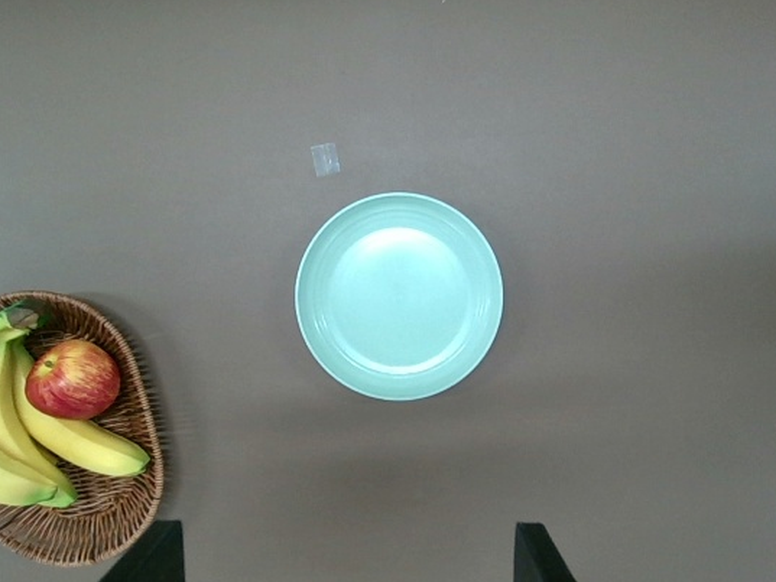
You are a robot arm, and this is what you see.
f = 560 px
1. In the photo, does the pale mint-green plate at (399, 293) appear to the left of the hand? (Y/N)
N.
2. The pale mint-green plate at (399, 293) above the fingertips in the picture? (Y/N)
Y.
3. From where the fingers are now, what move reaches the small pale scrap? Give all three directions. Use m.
0.049 left, 0.188 up, 0.400 forward
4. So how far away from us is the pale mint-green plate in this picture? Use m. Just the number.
0.552
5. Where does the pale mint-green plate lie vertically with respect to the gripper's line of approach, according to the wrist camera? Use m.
0.056 up
